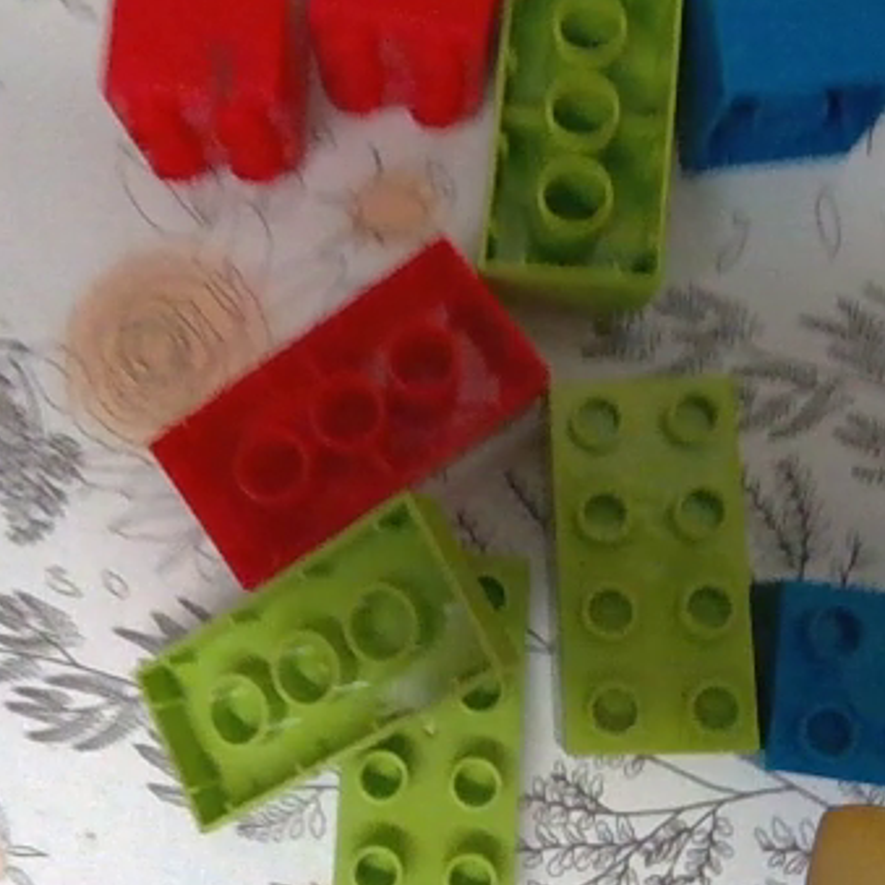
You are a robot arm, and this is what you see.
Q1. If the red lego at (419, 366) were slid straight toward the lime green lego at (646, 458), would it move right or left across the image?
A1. right

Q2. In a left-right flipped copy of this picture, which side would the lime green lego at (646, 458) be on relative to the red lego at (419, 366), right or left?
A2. left

